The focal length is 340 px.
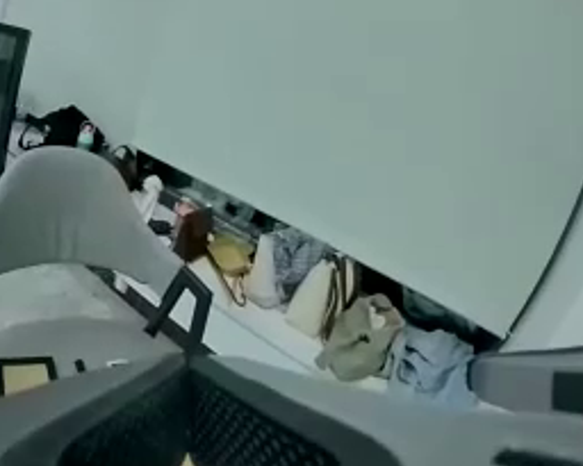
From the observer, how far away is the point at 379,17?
108.3 cm

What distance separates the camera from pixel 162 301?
775 mm

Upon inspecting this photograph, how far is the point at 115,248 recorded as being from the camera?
744mm

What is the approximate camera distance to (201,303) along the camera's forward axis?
69.7 cm

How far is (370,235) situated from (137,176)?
1140 mm

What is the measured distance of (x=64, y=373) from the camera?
1.757 feet

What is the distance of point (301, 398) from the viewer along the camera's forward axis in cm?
8.8

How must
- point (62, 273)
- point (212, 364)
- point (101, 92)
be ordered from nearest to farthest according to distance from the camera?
point (212, 364), point (62, 273), point (101, 92)

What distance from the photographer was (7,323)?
0.983 m

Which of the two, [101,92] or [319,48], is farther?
[101,92]

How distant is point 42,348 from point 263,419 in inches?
27.71

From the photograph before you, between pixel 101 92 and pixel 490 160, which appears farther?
pixel 101 92

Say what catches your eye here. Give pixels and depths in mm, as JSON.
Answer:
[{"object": "chair", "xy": [42, 219], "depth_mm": 609}]

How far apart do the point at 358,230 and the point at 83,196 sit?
35.59 inches

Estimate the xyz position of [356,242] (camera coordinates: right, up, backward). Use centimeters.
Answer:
(22.9, -3.3, -125.4)

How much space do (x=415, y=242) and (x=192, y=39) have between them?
3.963ft

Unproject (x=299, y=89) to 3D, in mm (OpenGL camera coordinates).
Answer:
(45, 521, -1216)

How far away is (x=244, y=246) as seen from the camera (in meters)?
1.395
